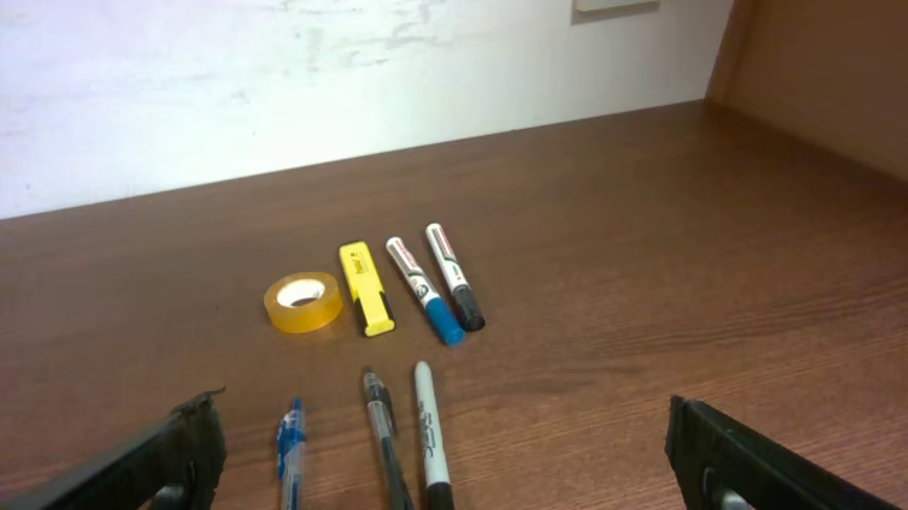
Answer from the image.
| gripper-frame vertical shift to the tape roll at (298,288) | down by 0.108 m |
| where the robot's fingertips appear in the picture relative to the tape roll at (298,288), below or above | below |
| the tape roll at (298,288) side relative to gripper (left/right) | left |
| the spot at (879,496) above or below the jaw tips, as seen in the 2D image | below |
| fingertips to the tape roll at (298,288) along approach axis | 0.252 m |
